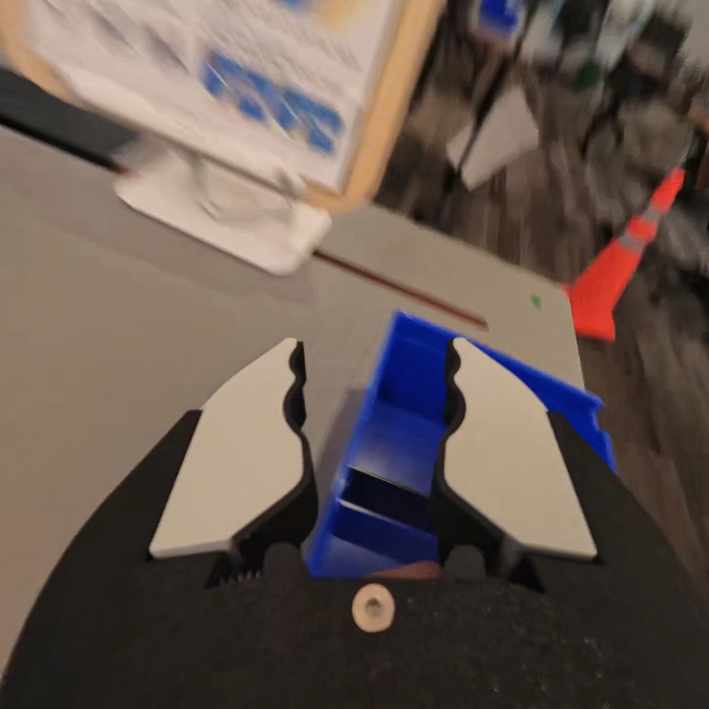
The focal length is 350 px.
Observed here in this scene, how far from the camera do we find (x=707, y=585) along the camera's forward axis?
3.652ft

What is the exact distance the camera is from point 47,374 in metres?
0.31

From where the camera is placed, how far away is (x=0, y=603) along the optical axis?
22.4cm

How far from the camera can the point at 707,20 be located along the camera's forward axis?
14.649 ft

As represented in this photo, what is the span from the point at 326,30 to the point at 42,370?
366 millimetres

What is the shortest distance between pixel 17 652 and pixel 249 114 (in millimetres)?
375

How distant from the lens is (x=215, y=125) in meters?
0.33

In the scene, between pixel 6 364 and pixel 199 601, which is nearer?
pixel 199 601

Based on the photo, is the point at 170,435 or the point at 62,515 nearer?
the point at 170,435

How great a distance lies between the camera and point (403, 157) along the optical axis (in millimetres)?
2337

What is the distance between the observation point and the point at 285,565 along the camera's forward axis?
0.06 metres

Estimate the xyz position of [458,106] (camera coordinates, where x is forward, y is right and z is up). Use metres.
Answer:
(3.177, 0.957, 2.232)

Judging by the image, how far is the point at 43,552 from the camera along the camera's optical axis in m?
0.24

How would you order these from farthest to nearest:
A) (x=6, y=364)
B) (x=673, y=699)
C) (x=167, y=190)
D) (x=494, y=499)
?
(x=167, y=190) > (x=6, y=364) > (x=494, y=499) > (x=673, y=699)

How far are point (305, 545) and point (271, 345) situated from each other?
0.657ft

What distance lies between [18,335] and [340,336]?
0.29m

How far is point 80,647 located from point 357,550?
0.881 ft

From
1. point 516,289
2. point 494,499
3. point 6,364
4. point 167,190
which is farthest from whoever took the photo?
point 516,289

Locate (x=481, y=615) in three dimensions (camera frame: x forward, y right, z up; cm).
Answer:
(4.6, 1.8, -3.6)

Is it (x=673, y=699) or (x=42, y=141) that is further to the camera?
(x=42, y=141)

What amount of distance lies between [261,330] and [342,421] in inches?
5.31

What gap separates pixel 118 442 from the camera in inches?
11.55

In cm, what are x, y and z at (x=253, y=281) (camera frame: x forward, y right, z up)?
(42.9, -11.7, 8.5)
